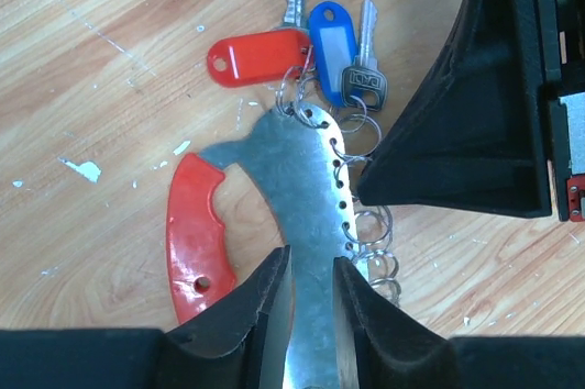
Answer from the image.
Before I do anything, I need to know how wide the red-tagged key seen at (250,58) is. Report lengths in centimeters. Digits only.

2.2

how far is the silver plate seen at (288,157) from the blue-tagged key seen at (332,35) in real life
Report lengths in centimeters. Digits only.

6.0

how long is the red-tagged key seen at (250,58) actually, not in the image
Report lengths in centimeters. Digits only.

4.7

